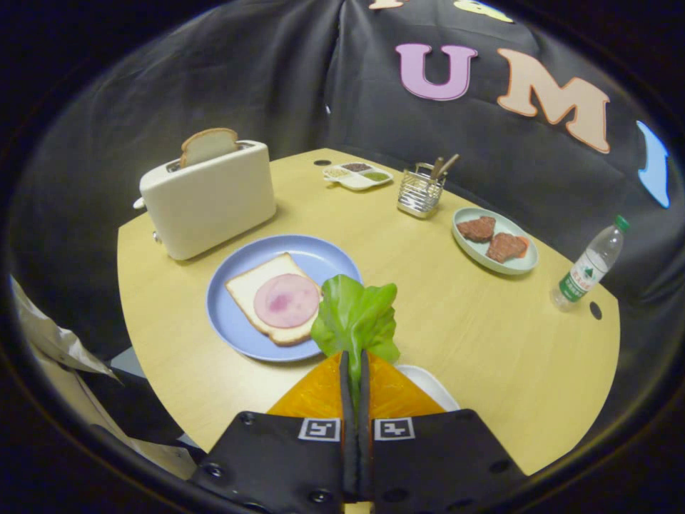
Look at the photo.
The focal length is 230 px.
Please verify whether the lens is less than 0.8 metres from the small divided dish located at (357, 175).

Yes.

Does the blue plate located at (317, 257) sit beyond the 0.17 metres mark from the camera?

Yes.

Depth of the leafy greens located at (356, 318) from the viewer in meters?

0.145 metres.

